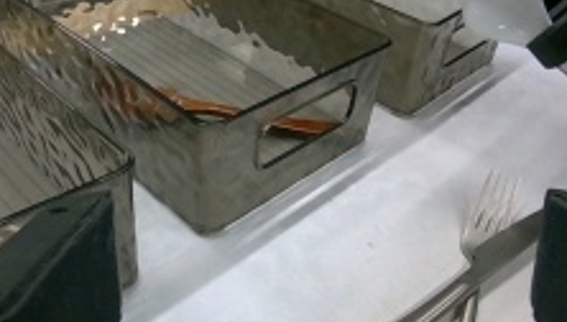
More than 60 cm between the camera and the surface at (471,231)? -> Nope.
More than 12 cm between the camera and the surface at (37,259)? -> Nope.
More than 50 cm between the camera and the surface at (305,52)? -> Nope.
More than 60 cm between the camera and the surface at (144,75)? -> Nope.
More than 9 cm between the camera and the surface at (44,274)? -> Nope.
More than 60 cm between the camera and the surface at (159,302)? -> Nope.
